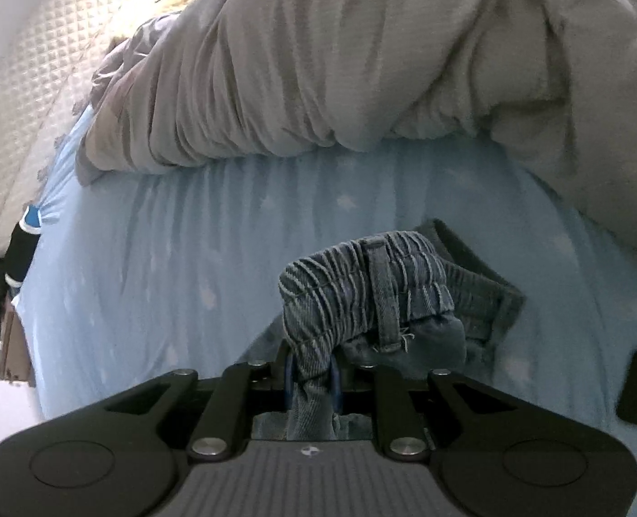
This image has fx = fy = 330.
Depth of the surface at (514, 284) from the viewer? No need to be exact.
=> About 28 cm.
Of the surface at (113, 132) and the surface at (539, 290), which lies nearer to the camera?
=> The surface at (539, 290), it seems.
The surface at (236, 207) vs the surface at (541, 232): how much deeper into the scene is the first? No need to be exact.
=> The surface at (236, 207) is farther by 19 cm.
